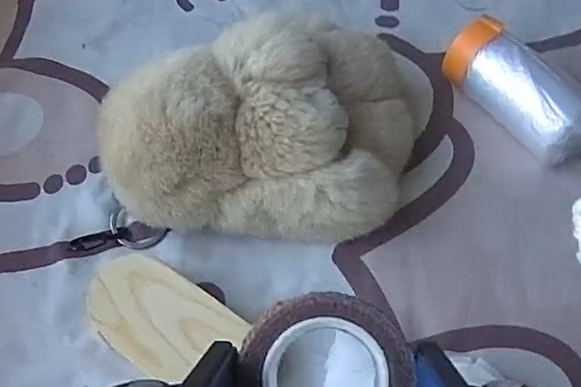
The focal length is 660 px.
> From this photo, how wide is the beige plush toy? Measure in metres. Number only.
0.101
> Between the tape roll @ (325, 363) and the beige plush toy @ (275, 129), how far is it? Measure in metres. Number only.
0.152
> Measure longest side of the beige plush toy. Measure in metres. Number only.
0.149
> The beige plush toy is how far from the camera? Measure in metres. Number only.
0.279
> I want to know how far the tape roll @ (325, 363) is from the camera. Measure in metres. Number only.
0.144
